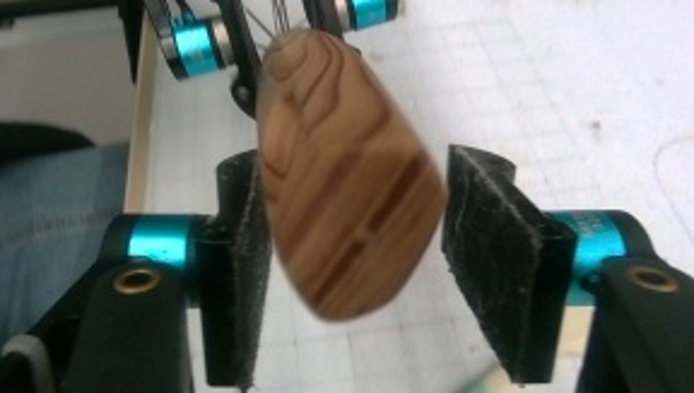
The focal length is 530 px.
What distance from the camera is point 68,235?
0.355 meters

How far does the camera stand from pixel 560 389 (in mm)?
231

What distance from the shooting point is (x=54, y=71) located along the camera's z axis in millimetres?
1262

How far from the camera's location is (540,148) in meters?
0.300

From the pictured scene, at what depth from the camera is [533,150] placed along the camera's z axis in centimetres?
30.0

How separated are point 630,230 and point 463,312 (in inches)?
6.94

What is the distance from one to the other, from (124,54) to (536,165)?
1.256m

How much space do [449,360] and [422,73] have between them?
0.178 meters

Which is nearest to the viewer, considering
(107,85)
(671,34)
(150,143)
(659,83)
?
(150,143)

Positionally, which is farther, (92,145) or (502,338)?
(92,145)

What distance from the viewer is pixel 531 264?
0.078m

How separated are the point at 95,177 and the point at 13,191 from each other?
0.055 m

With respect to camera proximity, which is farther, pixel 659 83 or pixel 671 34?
pixel 671 34

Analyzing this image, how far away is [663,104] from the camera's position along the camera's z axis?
0.318m

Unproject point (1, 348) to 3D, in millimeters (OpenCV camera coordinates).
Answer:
(-232, 102, 338)

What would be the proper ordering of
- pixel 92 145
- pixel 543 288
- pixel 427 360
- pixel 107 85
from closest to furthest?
pixel 543 288, pixel 427 360, pixel 92 145, pixel 107 85

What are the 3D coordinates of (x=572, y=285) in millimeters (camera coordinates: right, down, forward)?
(32, 13, 79)

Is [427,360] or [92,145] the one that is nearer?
[427,360]

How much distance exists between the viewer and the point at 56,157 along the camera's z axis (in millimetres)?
373

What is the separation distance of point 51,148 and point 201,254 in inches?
14.84

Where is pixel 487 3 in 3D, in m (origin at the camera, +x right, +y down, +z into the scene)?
(0.099, -0.136, 0.370)

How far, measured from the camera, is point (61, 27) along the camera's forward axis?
4.427ft

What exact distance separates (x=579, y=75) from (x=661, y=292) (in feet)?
0.971
